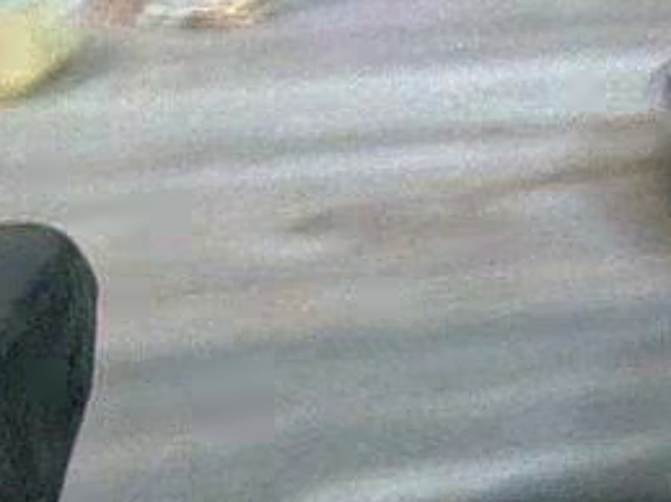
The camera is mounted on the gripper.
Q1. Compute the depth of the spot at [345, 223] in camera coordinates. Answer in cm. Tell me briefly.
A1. From the lens, the spot at [345, 223] is about 30.9 cm away.

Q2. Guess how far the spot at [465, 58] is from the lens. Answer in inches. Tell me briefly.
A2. The spot at [465, 58] sits 18.3 in from the camera.

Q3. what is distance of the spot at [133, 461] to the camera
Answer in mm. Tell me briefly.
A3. The spot at [133, 461] lies at roughly 210 mm from the camera.

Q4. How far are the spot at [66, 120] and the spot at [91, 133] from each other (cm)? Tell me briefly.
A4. The straight-line distance between the spot at [66, 120] and the spot at [91, 133] is 1.6 cm.

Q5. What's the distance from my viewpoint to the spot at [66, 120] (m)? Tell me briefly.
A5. The camera sees the spot at [66, 120] at a depth of 0.381 m.

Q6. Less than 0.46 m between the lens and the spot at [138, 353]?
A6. Yes

